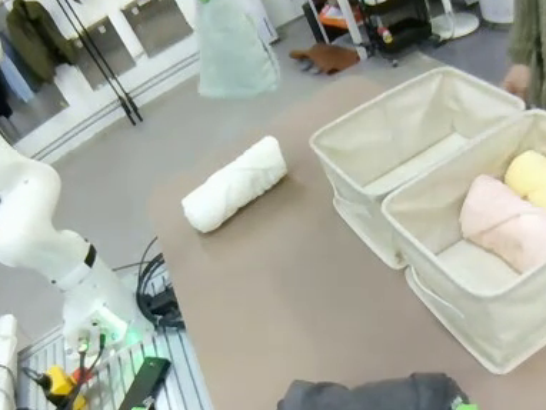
the white roll at 257,170 width estimate (cm):
8.1
the white roll at 257,170 real-world length (cm):
21.3
farther one between the white roll at 257,170 and the yellow roll at 535,177:
white roll
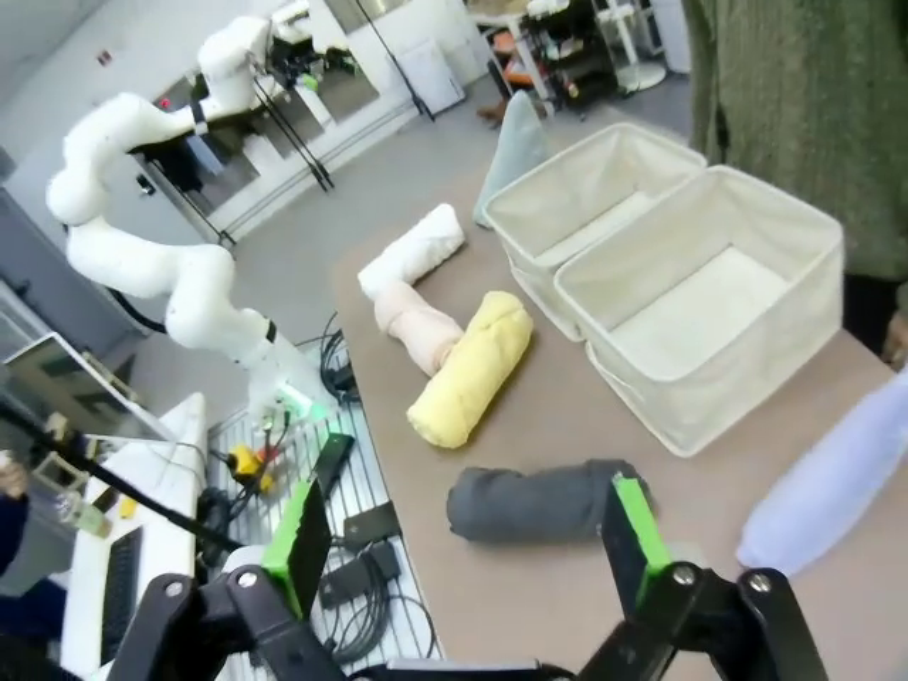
the yellow roll width estimate (cm):
7.7
the yellow roll real-world length (cm):
21.7
farther one between the dark grey towel and the yellow roll:
yellow roll
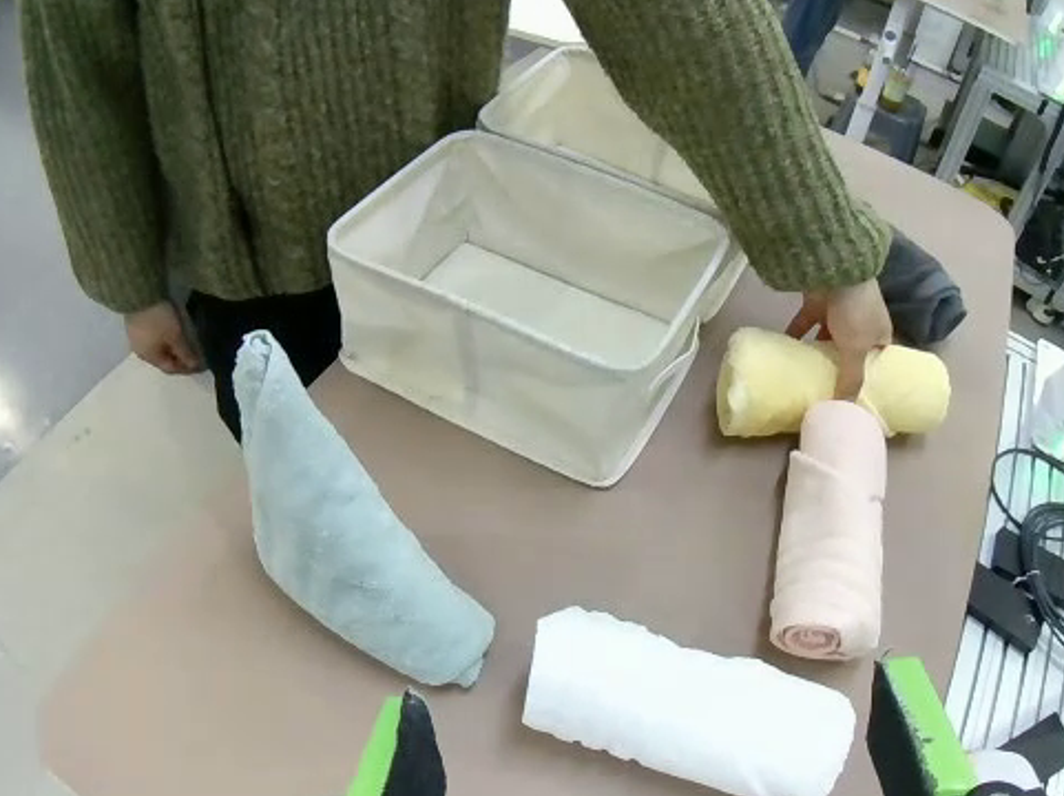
the white towel at 731,724 width estimate (cm):
8.1
farther one between the pale pink roll and the white towel at 731,724:
pale pink roll
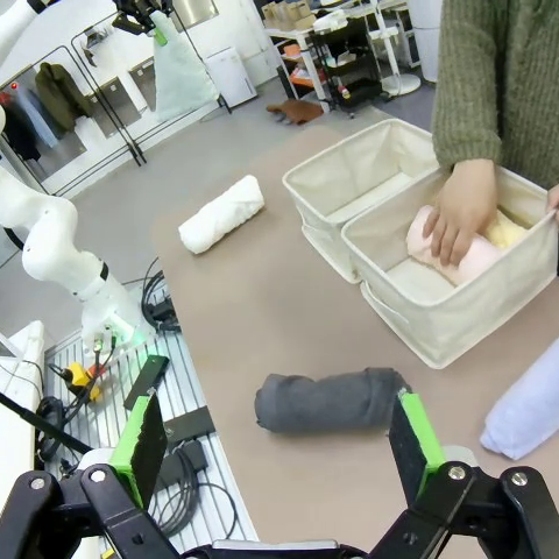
farther one between the dark grey roll at 352,401 and the white roll at 240,203:
white roll
